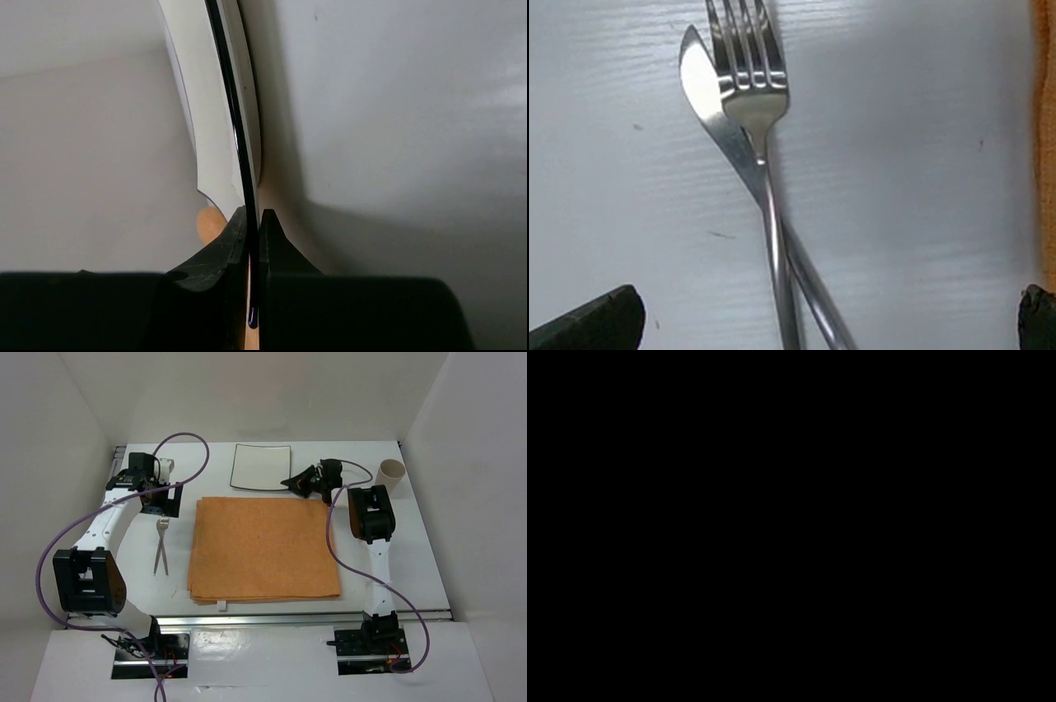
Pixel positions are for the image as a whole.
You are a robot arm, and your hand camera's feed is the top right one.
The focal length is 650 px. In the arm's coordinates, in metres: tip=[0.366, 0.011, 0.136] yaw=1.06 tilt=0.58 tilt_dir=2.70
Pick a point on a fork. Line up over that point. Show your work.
Fork: pixel (757, 103)
Going straight down, the gripper lands at: (852, 175)
Offset right in the picture ≈ -0.037 m
Offset up in the picture ≈ 0.030 m
Picture right, in the arm's axes = (cos(yaw), sin(yaw)) = (cos(1.06), sin(1.06)) = (0.489, 0.872)
Picture up, in the arm's axes = (-sin(yaw), cos(yaw)) = (-0.872, 0.489)
Move = offset right × picture right + offset up × picture up = -0.037 × (0.489, 0.872) + 0.030 × (-0.872, 0.489) = (-0.044, -0.018) m
New position = tip + move = (0.366, 0.011) + (-0.044, -0.018) = (0.322, -0.007) m
Length of the move = √((-0.044)² + (-0.018)²) = 0.048 m
Lined up to begin with (within 0.02 m)? 0.048 ≥ 0.02, so no
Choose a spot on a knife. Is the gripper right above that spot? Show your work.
Knife: pixel (819, 300)
Going straight down, the gripper lands at: (852, 175)
Offset right in the picture ≈ -0.014 m
Offset up in the picture ≈ -0.057 m
Picture right, in the arm's axes = (cos(yaw), sin(yaw)) = (cos(1.06), sin(1.06)) = (0.489, 0.872)
Picture up, in the arm's axes = (-sin(yaw), cos(yaw)) = (-0.872, 0.489)
Move = offset right × picture right + offset up × picture up = -0.014 × (0.489, 0.872) + (-0.057) × (-0.872, 0.489) = (0.043, -0.040) m
New position = tip + move = (0.366, 0.011) + (0.043, -0.040) = (0.409, -0.029) m
Length of the move = √(0.043² + (-0.040)²) = 0.059 m
Lined up (within 0.02 m)? 0.059 ≥ 0.02, so no
